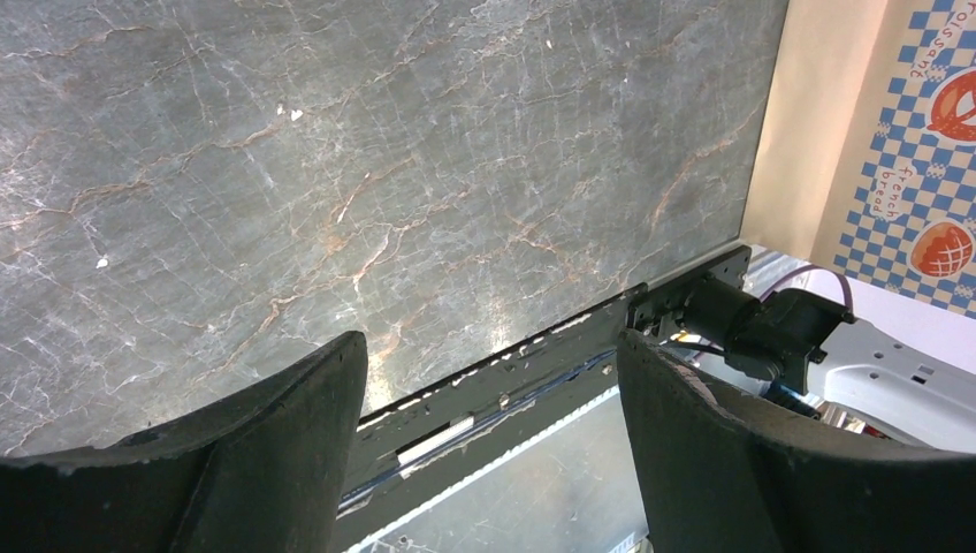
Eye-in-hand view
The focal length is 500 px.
Still short of the paper bag at x=909, y=150 after the jaws advance 11 cm straight ahead? Write 1 for yes and 0 for no.

1

Tell me whether the paper bag at x=909, y=150 sits left of the fingers. Write 1 for yes and 0 for no.

0

